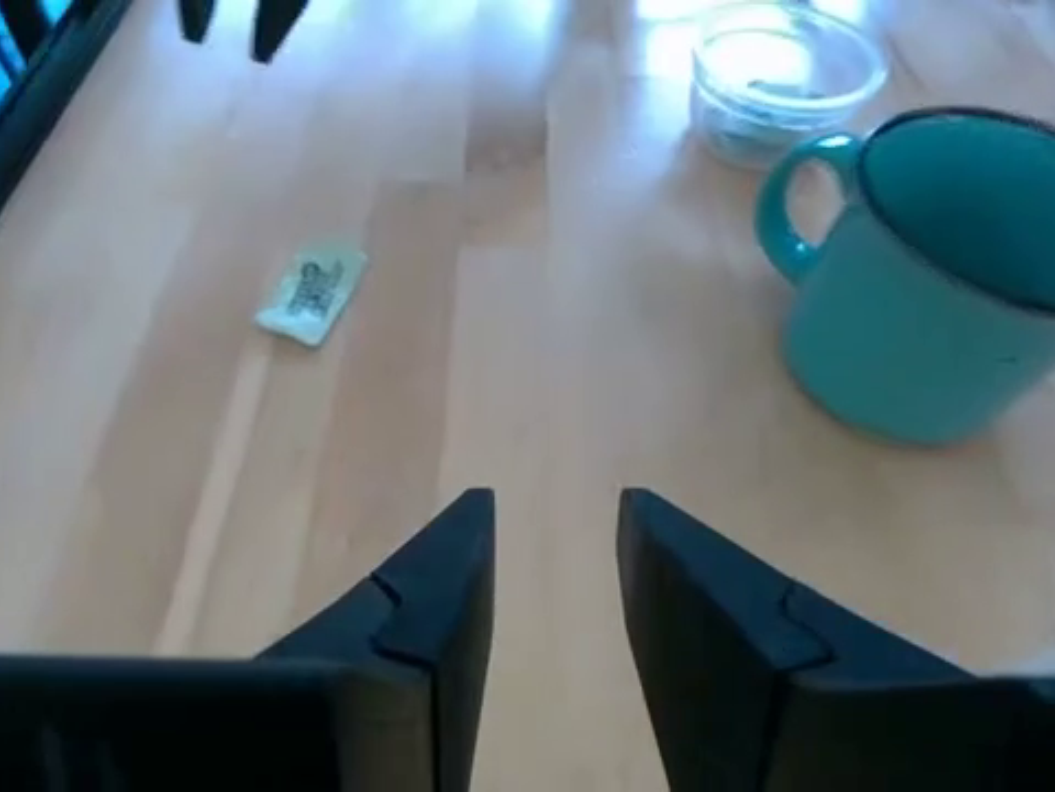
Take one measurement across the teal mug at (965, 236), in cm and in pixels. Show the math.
True span ≈ 12.3 cm
Opposite edges: (937, 111), (1005, 407)
Span in pixels = √((1005 - 937)² + (407 - 111)²) = 304 px
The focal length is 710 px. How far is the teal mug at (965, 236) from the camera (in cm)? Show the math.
Distance = focal length · true span / span in pixels = 710 · 12.3 / 304 = 28.7 cm
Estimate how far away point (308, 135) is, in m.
0.423
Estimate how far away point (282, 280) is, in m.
0.354
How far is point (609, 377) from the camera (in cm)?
32.8
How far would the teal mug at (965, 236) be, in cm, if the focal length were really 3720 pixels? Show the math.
Distance = focal length · true span / span in pixels = 3720 · 12.3 / 304 = 150.5 cm
